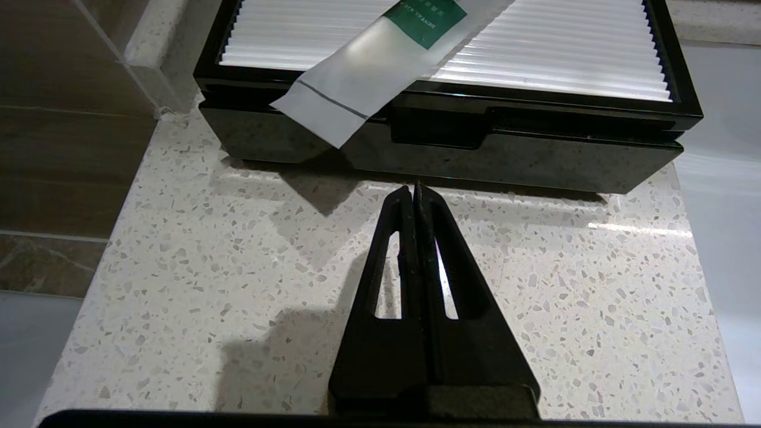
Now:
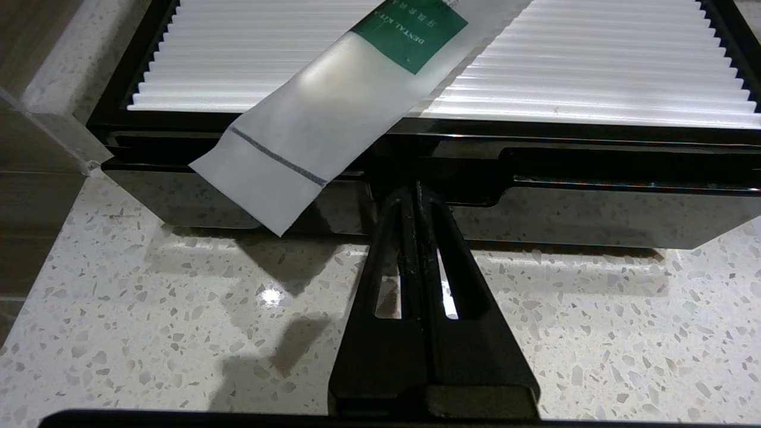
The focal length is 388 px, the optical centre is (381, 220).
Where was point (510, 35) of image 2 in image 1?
[498, 24]
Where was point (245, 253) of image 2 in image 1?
[287, 183]
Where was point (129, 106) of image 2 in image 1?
[220, 62]
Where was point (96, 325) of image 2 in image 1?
[176, 230]
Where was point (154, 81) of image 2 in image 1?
[236, 44]
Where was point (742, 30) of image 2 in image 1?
[668, 30]
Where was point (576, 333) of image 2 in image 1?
[535, 252]
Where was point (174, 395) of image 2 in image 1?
[237, 280]
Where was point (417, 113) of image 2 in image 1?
[427, 77]
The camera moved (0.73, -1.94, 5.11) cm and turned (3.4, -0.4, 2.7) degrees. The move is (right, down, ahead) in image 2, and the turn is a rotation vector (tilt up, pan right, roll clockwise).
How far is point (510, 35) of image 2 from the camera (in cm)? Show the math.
Same point in image 1: (498, 24)
Lens distortion: small
With the camera's turn undone = (498, 24) rotated by (-3.4, 0.4, -2.7) degrees = (489, 47)
Disparity in x = 489 - 510 = -21 px
Pixels from centre = 489 - 381 = 108 px
Depth = (focal length * move right - pixels from centre * move ahead) / disparity = (388 * 0.73 - 108 * 5.11) / (-21) = (283.24 - 551.88) / (-21) = -268.64 / (-21) = 12.8 cm
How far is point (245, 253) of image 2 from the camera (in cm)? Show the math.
Same point in image 1: (287, 183)
Lens distortion: small
With the camera's turn undone = (287, 183) rotated by (-3.4, 0.4, -2.7) degrees = (289, 211)
Disparity in x = 289 - 245 = 44 px
Pixels from centre = 289 - 381 = -92 px
Depth = (focal length * move right - pixels from centre * move ahead) / disparity = (388 * 0.73 - (-92) * 5.11) / 44 = (283.24 - (-470.12)) / 44 = 753.36 / 44 = 17.1 cm
